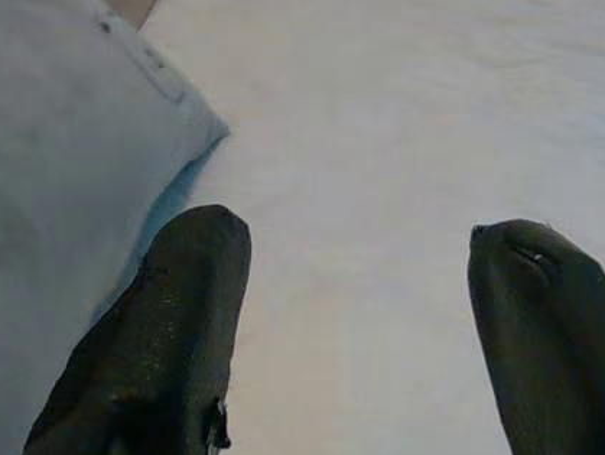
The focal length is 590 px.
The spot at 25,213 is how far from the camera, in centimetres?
28.2 centimetres
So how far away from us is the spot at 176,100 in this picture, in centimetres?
42.5 centimetres
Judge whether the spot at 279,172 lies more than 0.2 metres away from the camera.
yes
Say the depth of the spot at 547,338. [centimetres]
7.2 centimetres
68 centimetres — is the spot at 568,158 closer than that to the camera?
yes
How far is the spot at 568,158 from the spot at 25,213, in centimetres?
37.6 centimetres
